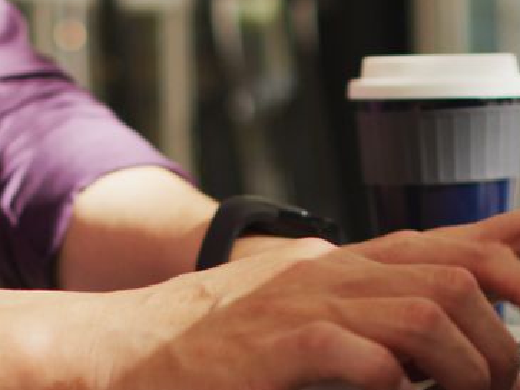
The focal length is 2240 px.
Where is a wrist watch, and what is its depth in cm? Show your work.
Location: (258, 224)
Edge pixels: (202, 237), (334, 222)
Size in pixels = sqrt((334 - 202)^2 + (237 - 222)^2) = 133 px
Physical size: about 5.6 cm
Distance = focal length * physical size / size in pixels = 2240 * 5.6 / 133 = 94.3 cm
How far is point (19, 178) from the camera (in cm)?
110.9
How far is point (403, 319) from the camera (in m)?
0.72
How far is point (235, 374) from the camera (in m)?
0.72
